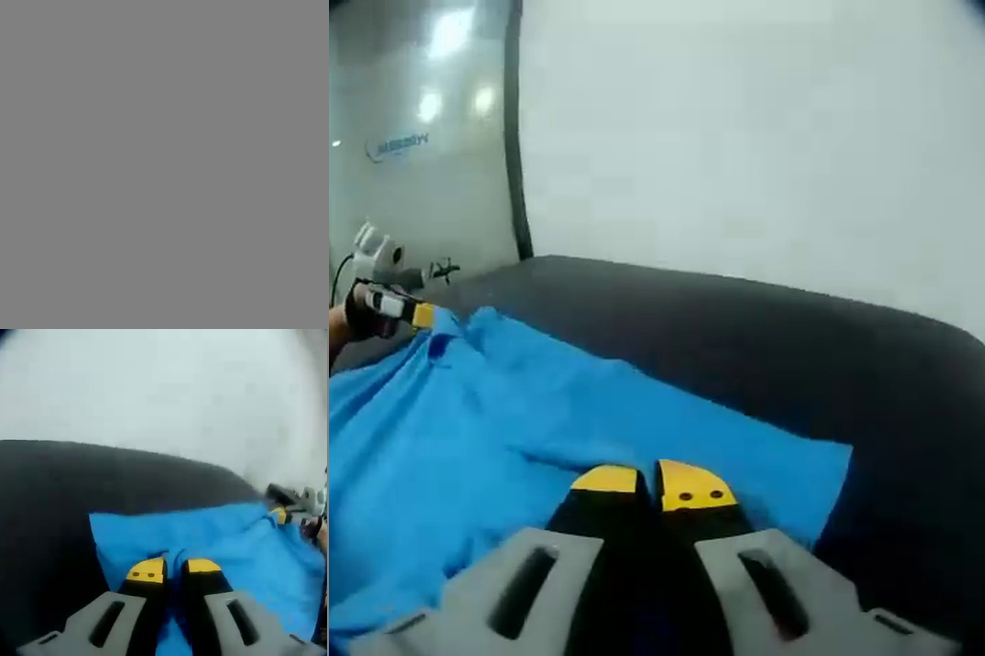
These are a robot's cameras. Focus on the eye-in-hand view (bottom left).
Input: how far away is the spot at (118, 390) from the camera in this shot
A rough figure will do. Reply in plain English.
Output: Maybe 13 inches.
Input: How far away from the viewer does the cloth at (224, 540) sit? A rough figure will do. Reply in plain English.
Output: About 7 inches.
Input: the depth at the spot at (218, 495)? A rough figure will do. Reply in plain English.
Output: 14 inches or so.
Input: I wonder if the spot at (83, 495) is further away from the camera than the spot at (219, 433).
Output: No
Input: Is the gap between the camera and the spot at (212, 476) smaller than 9 inches?
Output: No
Input: Tell me the distance from the viewpoint to the spot at (276, 560). A rough figure will do. Reply in plain English.
Output: Roughly 7 inches.
Input: Looking at this photo, what's the depth of the spot at (192, 468)? A rough figure will do. Reply in plain English.
Output: 19 inches or so.
